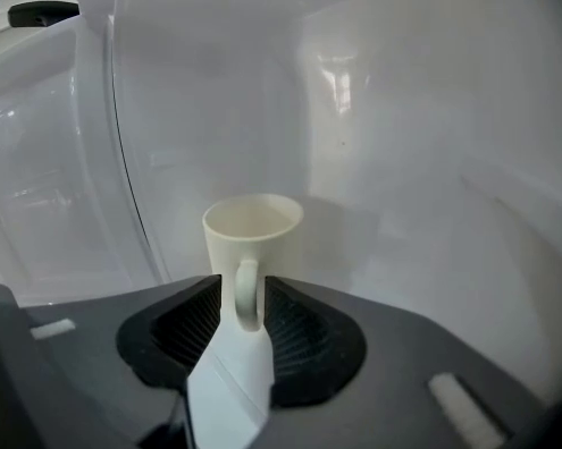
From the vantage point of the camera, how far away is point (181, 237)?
0.168 meters

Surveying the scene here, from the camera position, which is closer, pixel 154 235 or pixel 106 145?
pixel 106 145

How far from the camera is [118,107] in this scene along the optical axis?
94 millimetres

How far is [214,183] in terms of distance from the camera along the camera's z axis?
0.522ft

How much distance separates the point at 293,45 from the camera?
111mm

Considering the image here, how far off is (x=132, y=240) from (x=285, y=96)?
0.732 ft

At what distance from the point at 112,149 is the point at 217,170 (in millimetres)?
112

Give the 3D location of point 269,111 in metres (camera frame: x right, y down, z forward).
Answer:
(-0.007, -0.107, 0.142)

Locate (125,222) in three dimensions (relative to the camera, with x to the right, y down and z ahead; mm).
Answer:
(-162, 4, 137)

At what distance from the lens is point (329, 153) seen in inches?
5.88

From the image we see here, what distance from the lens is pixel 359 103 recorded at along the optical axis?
123 millimetres

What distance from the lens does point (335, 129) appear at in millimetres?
139

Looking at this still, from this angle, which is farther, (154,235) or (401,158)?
(154,235)

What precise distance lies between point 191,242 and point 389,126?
0.225 meters

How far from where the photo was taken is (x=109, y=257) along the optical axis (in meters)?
0.142

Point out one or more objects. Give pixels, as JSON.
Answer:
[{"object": "cup", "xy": [251, 231]}]

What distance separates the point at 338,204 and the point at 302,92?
0.366 feet

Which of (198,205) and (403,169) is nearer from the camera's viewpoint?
(403,169)
